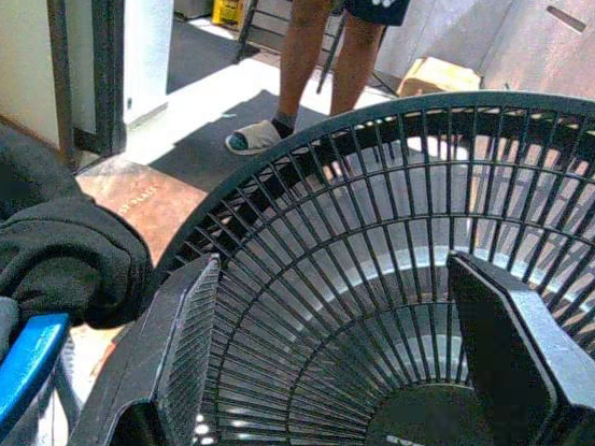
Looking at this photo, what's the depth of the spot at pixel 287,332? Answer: The camera is 21.5 cm from the spot at pixel 287,332.
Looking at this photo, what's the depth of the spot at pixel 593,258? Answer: The camera is 17.3 cm from the spot at pixel 593,258.
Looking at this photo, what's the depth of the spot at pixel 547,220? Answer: The camera is 17.7 cm from the spot at pixel 547,220.
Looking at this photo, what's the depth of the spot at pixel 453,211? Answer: The camera is 19.3 cm from the spot at pixel 453,211.
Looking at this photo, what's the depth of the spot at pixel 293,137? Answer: The camera is 19.2 cm from the spot at pixel 293,137.
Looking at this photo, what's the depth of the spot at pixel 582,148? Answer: The camera is 16.4 cm from the spot at pixel 582,148.
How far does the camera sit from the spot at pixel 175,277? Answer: It's roughly 9.5 cm from the lens.
